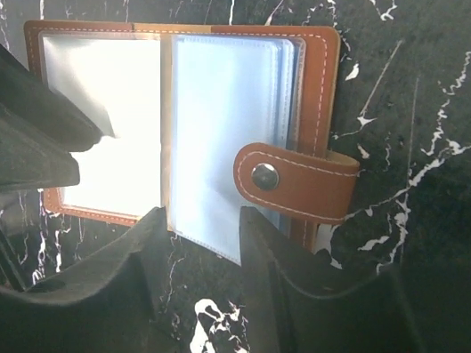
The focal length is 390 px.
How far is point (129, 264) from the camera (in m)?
0.088
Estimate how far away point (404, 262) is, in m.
0.127
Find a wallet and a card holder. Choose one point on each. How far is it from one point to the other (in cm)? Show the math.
Wallet: pixel (205, 98), depth ~ 16.2 cm
Card holder: pixel (310, 196), depth ~ 13.0 cm
Difference across the image ~ 5.2 cm
Depth difference = 16.2 - 13.0 = 3.2 cm
Straight-line distance = sqrt(difference across the image**2 + depth difference**2) = sqrt(5.2**2 + 3.2**2) = 6.1 cm
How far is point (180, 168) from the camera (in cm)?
18.3
